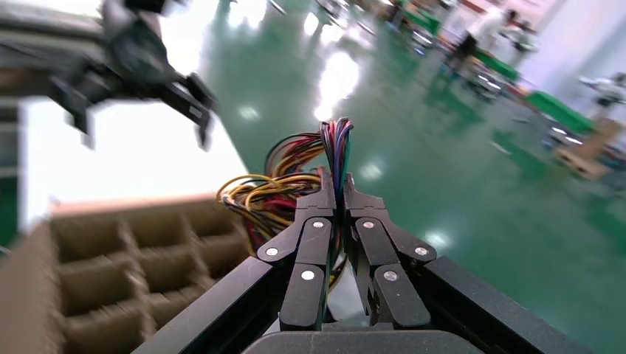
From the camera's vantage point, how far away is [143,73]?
33.1 centimetres

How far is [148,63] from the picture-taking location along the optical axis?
0.336 meters

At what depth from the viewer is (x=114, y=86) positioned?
330mm

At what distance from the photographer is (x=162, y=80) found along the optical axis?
34.0 cm

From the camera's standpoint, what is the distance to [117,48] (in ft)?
1.046

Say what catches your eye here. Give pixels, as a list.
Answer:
- cardboard box (133, 258)

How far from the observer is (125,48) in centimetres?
32.4
